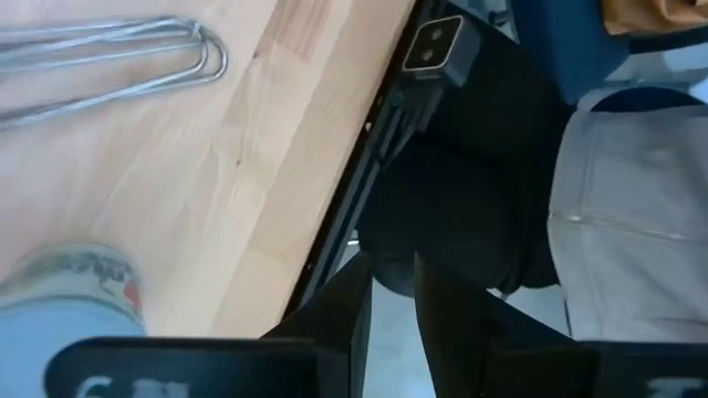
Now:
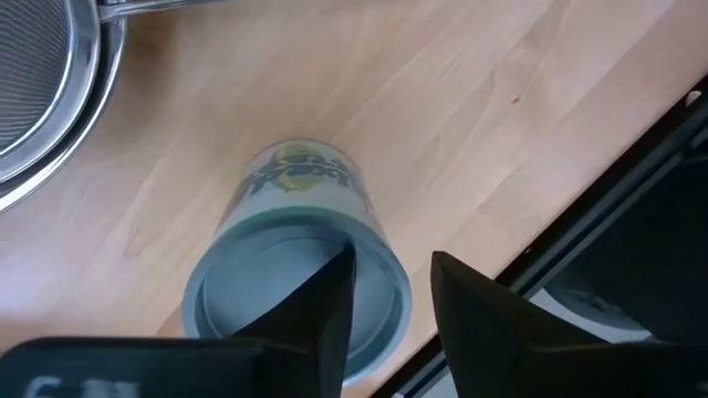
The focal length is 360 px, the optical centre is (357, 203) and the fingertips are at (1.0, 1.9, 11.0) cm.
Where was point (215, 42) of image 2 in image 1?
out of view
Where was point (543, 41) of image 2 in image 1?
[241, 118]
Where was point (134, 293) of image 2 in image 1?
out of view
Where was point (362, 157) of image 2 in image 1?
[123, 241]
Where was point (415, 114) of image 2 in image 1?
[158, 195]
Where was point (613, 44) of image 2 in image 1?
[293, 108]
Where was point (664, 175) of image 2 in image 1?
[375, 177]
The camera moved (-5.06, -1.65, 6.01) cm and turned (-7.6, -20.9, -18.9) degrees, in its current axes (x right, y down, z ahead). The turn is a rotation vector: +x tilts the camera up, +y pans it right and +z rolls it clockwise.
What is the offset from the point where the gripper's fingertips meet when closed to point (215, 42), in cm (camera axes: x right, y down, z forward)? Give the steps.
Same point in image 1: out of view, so can't triangulate
Estimated depth ≈ 14.1 cm
Right of the camera = (x - centre x) × depth / focal length = (215 - 357) × 14.1 / 360 = -5.6 cm
Down from the camera = (y - centre y) × depth / focal length = (42 - 203) × 14.1 / 360 = -6.3 cm
Offset = (right, down, depth) - fingertips = (-5.6, -6.3, 14.1) - (1.0, 1.9, 11.0) = (-6.6, -8.2, 3.1) cm
Would the fingertips close on that exact spot? no
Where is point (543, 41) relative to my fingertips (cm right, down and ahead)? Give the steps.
Same point in image 1: (241, 118)
Lens distortion: small
Without the rotation = (241, 118) rotated by (7.6, 20.9, 18.9) degrees = (414, 58)
Shift in x = 414 - 543 = -129 px
Pixels from centre = 414 - 357 = 57 px
Depth = (focal length × move right - pixels from centre × move ahead) / shift = (360 × (-5.06) - 57 × 6.01) / (-129) = (-1821.6 - 342.57) / (-129) = -2164.17 / (-129) = 16.8 cm
Right of the camera ≈ 8.9 cm
Down from the camera ≈ -7.6 cm
Offset = (right, down, depth) - fingertips = (8.9, -7.6, 16.8) - (1.0, 1.9, 11.0) = (7.9, -9.5, 5.8) cm
Would the fingertips close on that exact spot? no
